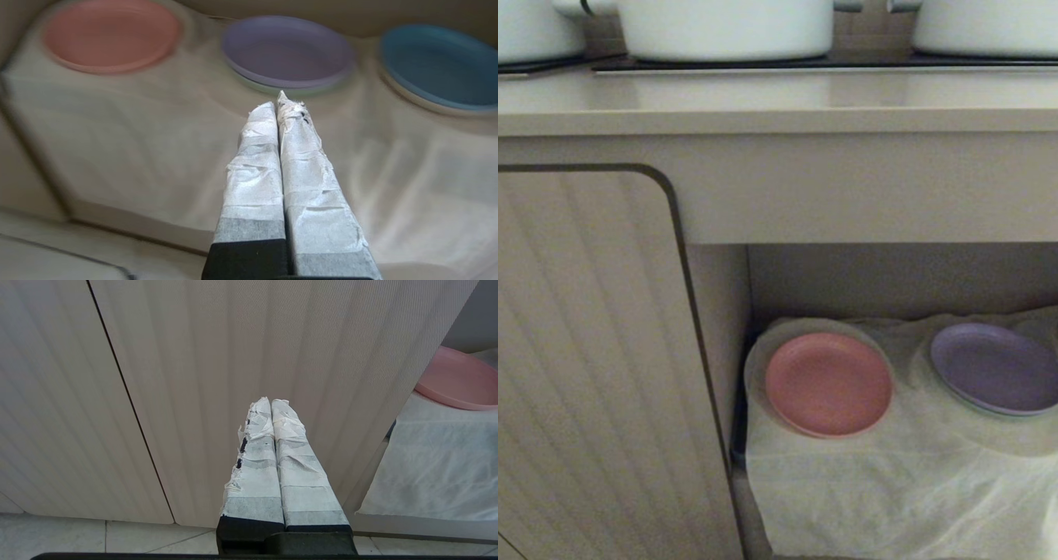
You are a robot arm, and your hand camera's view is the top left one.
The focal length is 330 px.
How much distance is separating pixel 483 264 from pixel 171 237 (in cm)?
57.5

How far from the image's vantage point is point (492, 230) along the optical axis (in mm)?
459

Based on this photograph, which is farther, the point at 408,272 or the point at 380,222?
the point at 408,272

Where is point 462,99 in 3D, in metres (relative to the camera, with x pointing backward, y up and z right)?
(-0.433, 0.053, 0.283)

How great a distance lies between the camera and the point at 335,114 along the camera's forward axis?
0.42 metres

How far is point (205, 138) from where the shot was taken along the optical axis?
1.409ft

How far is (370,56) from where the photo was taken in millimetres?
493

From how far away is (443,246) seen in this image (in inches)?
19.15

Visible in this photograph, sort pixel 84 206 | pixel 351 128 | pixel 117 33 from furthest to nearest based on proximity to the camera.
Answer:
pixel 84 206 > pixel 117 33 > pixel 351 128

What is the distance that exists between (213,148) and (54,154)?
0.31 metres

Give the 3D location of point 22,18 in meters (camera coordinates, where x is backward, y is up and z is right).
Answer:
(-0.498, 0.187, -0.348)

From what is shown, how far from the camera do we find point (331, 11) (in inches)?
24.89

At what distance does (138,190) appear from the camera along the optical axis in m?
0.58

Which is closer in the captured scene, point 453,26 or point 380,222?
point 380,222

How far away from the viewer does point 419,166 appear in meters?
0.42

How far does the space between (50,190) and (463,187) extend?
2.320 ft

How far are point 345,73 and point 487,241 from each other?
32.2 centimetres

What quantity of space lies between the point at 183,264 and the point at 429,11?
28.57 inches

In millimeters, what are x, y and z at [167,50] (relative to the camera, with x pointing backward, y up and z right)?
(-488, 133, -121)

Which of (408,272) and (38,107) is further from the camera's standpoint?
(408,272)

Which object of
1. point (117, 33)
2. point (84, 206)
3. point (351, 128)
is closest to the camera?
point (351, 128)

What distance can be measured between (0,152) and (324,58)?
0.57 metres

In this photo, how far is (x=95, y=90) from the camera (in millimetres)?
447
